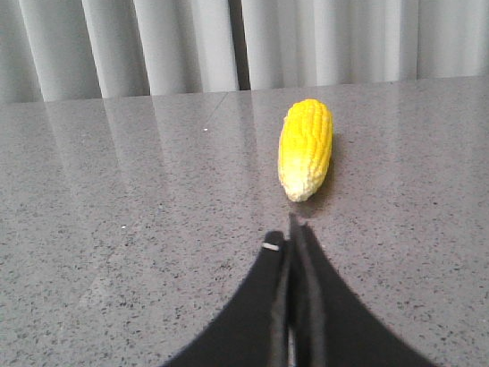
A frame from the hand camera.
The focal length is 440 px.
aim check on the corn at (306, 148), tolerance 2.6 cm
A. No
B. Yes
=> A
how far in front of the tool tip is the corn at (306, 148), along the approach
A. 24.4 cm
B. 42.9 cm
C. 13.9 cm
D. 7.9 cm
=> A
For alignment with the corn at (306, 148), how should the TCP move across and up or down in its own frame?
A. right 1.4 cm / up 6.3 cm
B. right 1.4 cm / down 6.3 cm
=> B
